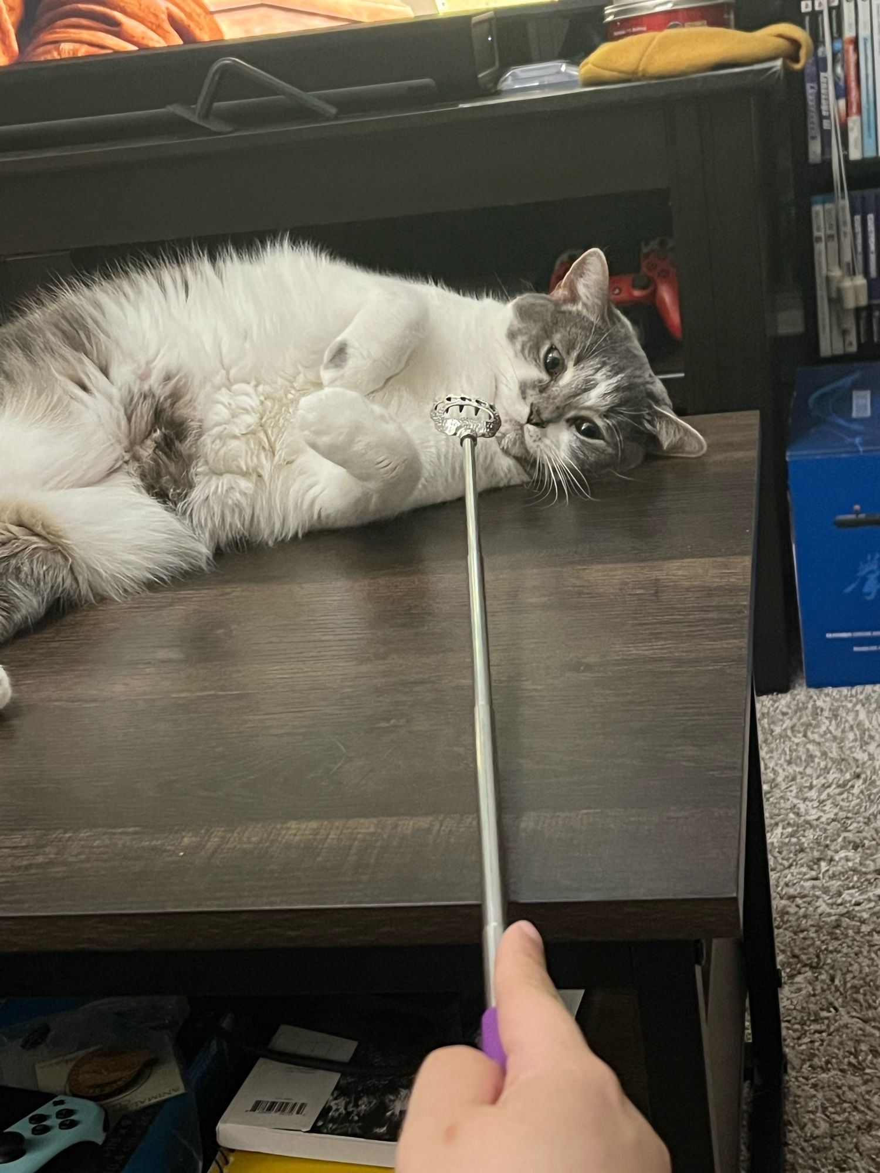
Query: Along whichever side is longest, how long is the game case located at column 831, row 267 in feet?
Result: 0.6 ft
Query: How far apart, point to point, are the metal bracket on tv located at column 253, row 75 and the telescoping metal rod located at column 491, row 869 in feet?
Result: 3.5 ft
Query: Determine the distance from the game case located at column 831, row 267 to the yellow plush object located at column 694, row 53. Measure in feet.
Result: 1.5 ft
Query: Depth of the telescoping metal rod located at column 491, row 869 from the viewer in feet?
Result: 2.9 ft
